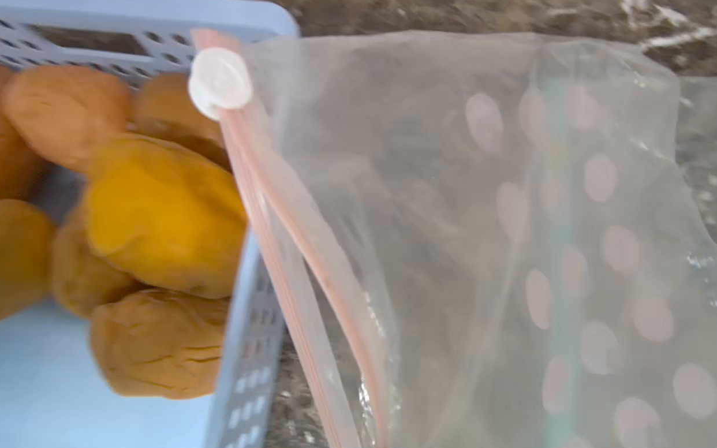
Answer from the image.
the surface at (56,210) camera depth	27.5 cm
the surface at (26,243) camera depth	22.2 cm
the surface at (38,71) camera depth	22.9 cm
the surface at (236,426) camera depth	17.9 cm
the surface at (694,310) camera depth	20.0 cm
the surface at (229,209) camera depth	17.8 cm
